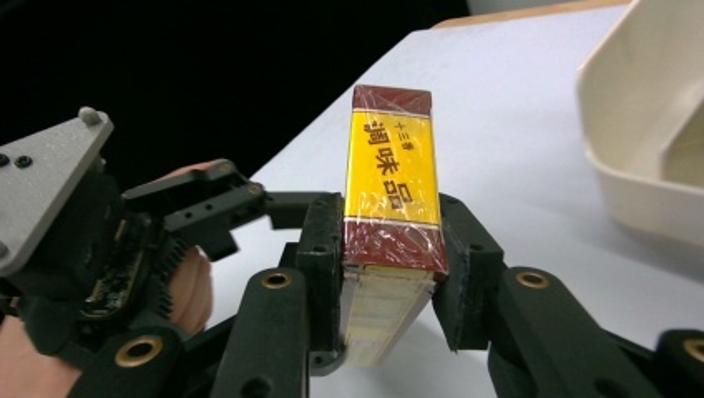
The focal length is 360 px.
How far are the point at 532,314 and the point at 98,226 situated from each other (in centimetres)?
16.1

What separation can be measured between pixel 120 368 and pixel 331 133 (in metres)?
0.415

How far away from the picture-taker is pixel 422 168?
93mm

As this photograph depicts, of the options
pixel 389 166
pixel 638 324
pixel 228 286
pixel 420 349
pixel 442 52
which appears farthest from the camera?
pixel 442 52

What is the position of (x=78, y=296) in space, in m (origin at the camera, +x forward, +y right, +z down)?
(0.139, -0.106, 0.038)

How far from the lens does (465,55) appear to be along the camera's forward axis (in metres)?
0.424

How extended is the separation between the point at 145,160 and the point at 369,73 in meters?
0.963

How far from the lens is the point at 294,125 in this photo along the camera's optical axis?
4.791ft

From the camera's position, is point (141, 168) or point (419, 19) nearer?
point (141, 168)

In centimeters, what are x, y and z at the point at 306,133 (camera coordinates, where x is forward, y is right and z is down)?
(49.1, -6.0, -8.9)

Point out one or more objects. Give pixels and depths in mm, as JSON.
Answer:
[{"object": "yellow-and-maroon seasoning box", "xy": [391, 178], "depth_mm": 91}]

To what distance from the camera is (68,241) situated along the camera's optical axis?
0.133 m

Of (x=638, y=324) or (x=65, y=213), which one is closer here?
(x=65, y=213)

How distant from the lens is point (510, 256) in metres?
0.219

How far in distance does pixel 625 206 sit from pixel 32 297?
265 mm

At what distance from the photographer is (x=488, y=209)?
0.826 feet

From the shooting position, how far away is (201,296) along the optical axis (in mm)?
202

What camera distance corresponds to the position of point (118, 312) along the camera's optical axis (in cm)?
14.0
